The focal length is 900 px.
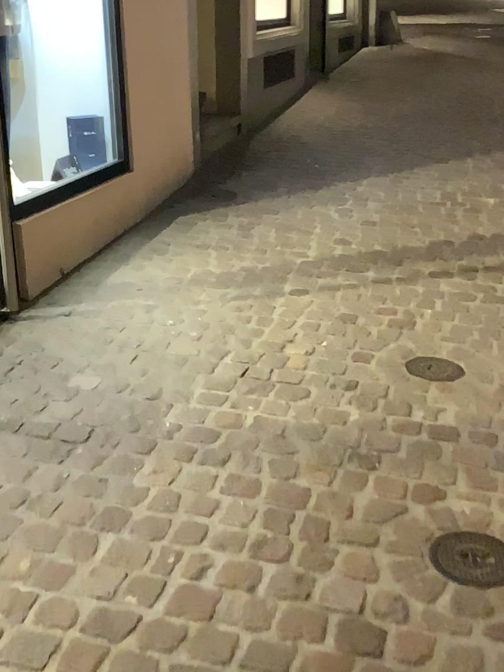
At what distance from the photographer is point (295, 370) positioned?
2.94 m

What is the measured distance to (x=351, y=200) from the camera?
484 centimetres

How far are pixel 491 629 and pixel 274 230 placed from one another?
9.04 feet

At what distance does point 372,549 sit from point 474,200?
308 centimetres

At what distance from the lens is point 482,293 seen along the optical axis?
3.52 meters

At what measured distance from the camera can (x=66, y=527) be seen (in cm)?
217

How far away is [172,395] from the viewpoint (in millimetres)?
2776

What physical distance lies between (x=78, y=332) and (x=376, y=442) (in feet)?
4.00

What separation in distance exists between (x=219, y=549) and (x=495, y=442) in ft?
2.92

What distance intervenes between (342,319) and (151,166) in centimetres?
185

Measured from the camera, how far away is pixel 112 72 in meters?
4.28

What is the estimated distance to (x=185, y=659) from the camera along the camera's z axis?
1799 mm

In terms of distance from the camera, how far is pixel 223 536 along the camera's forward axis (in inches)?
84.7

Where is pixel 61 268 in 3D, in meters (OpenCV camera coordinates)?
(-0.80, -0.29, 3.80)

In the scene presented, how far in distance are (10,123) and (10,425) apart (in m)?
2.33

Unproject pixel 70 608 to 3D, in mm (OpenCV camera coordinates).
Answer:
(-375, 562, 1927)

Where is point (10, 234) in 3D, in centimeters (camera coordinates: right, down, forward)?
(-91, -39, 342)

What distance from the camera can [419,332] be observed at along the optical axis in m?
3.21
